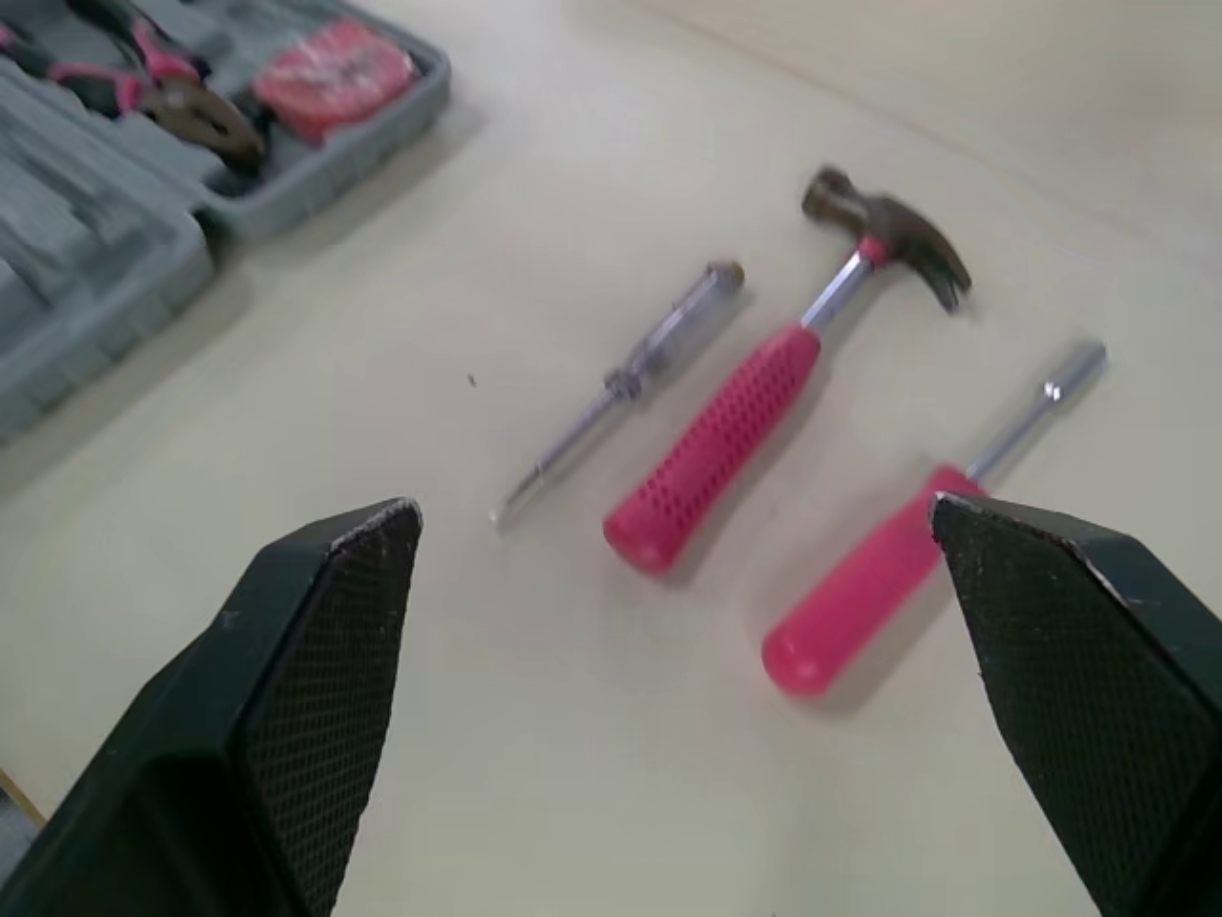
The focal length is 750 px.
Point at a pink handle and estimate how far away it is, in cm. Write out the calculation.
Pixel: (655, 520)
Edges: (693, 424), (742, 466)
Span in pixels = sqrt((742 - 693)^2 + (466 - 424)^2) = 65 px
Real span: about 2.0 cm
Distance from the camera = focal length * real span / span in pixels = 750 * 2.0 / 65 = 23.1 cm
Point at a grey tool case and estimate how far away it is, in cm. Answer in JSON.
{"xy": [107, 201], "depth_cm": 27.5}
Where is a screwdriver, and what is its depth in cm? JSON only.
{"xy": [701, 314], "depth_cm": 26.1}
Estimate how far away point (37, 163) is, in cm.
28.9
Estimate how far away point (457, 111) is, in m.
0.311
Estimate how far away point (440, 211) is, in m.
0.283
